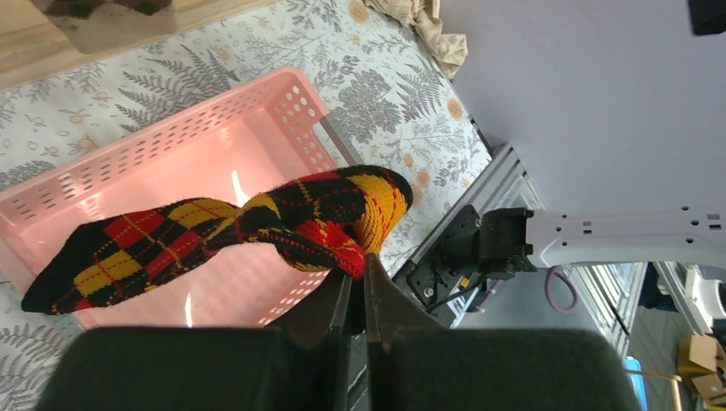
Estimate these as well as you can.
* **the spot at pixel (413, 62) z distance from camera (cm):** 64.1
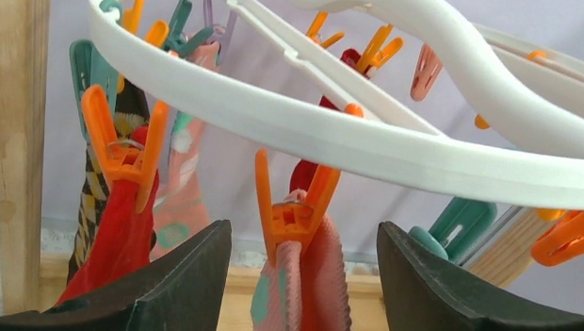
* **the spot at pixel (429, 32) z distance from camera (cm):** 21.6
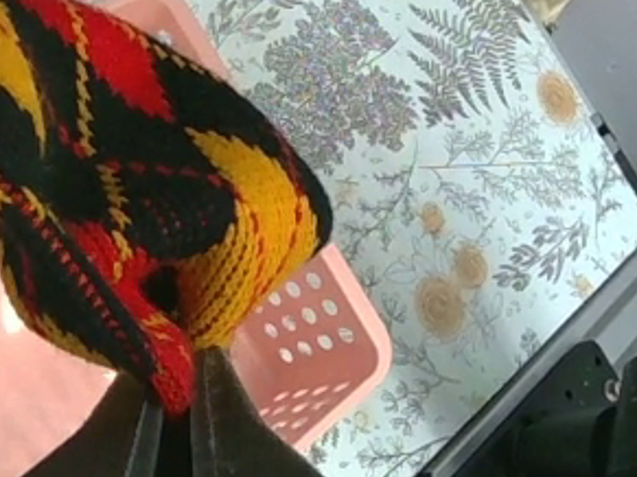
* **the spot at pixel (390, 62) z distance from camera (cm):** 62.4
